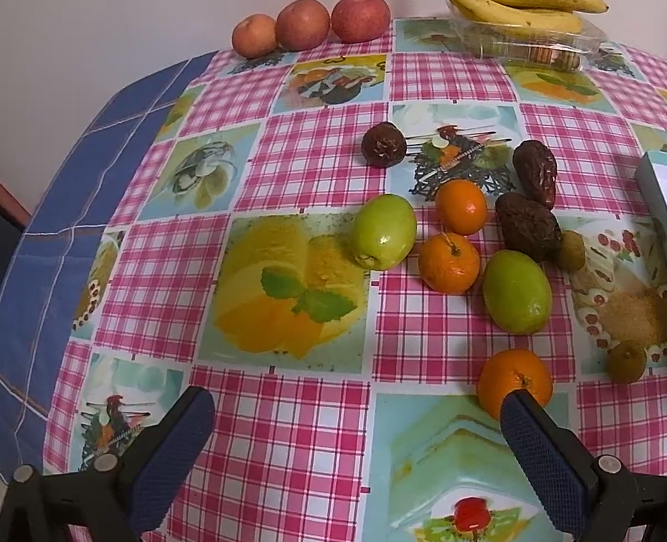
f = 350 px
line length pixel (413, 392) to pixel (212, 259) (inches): 6.8
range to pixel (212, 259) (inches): 9.8
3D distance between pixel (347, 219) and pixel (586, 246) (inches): 6.7
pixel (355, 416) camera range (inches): 6.9
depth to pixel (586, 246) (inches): 7.4
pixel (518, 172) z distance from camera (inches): 8.3
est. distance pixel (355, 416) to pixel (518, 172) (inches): 7.6
